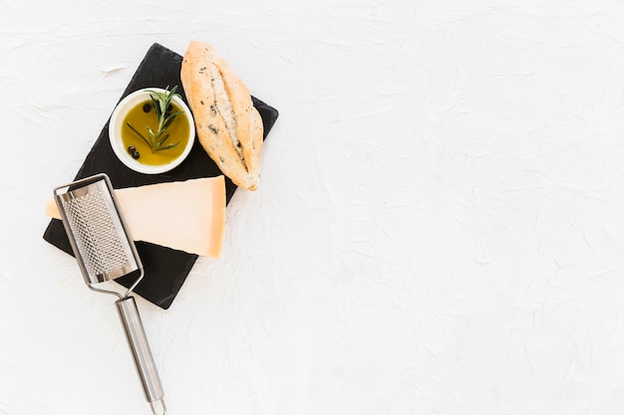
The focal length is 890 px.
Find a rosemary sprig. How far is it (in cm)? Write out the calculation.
Position in the image: (162, 120)
Opposite edges: (153, 152), (167, 86)
Apparent span = sqrt((167 - 153)^2 + (152 - 86)^2) = 67 px
True span ≈ 6.8 cm
Distance from the camera = focal length * true span / apparent span = 890 * 6.8 / 67 = 90.3 cm
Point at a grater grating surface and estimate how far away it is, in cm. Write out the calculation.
Position in the image: (95, 233)
Opposite edges: (81, 196), (110, 271)
Apparent span = sqrt((110 - 81)^2 + (271 - 196)^2) = 80 px
True span ≈ 8.0 cm
Distance from the camera = focal length * true span / apparent span = 890 * 8.0 / 80 = 89.0 cm
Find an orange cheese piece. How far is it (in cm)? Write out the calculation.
Position in the image: (173, 214)
Opposite edges: (46, 206), (223, 218)
Apparent span = sqrt((223 - 46)^2 + (218 - 206)^2) = 177 px
True span ≈ 18.0 cm
Distance from the camera = focal length * true span / apparent span = 890 * 18.0 / 177 = 90.5 cm
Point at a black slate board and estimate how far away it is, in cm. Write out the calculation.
Position in the image: (121, 177)
Opposite edges: (139, 295), (172, 52)
Apparent span = sqrt((172 - 139)^2 + (295 - 52)^2) = 245 px
True span ≈ 25.4 cm
Distance from the camera = focal length * true span / apparent span = 890 * 25.4 / 245 = 92.3 cm
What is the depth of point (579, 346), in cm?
95.1
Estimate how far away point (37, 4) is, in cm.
94.7
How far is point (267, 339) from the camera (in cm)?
94.0
